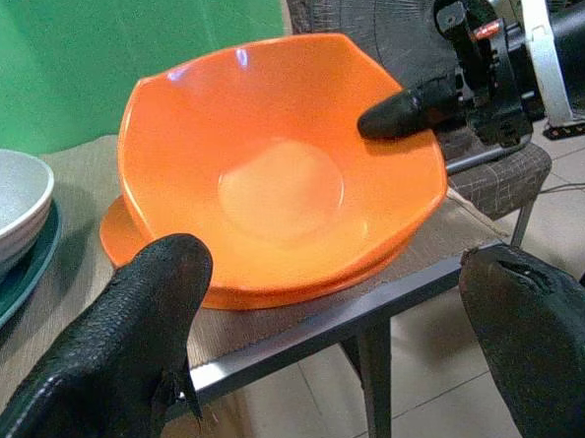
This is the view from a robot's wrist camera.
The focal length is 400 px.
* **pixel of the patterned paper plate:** Can't see any patterned paper plate.
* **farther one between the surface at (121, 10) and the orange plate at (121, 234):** The surface at (121, 10).
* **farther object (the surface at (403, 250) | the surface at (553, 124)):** The surface at (403, 250).
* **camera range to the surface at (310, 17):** 61.8 centimetres.
